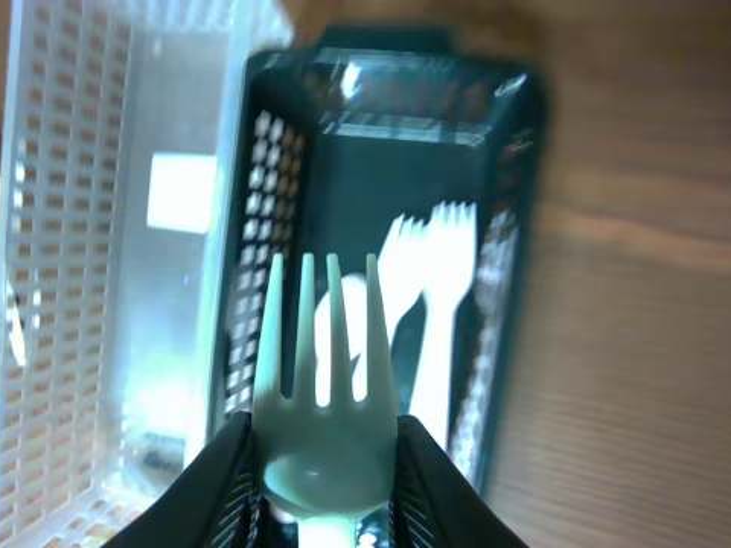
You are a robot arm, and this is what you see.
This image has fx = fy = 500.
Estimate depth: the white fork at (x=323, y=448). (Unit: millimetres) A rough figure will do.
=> 87
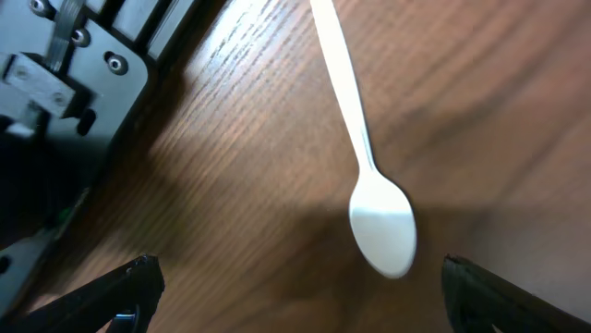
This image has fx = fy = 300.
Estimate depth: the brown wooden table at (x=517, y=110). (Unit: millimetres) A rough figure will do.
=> 173
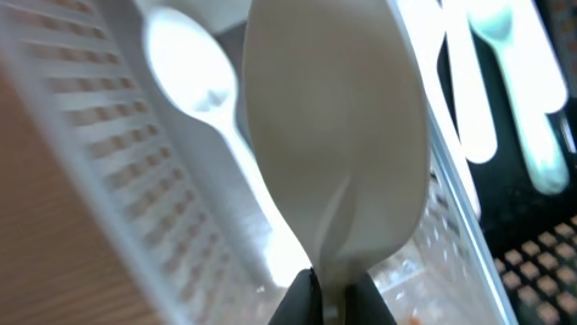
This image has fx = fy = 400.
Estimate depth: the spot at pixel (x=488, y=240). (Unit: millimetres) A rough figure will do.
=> 243
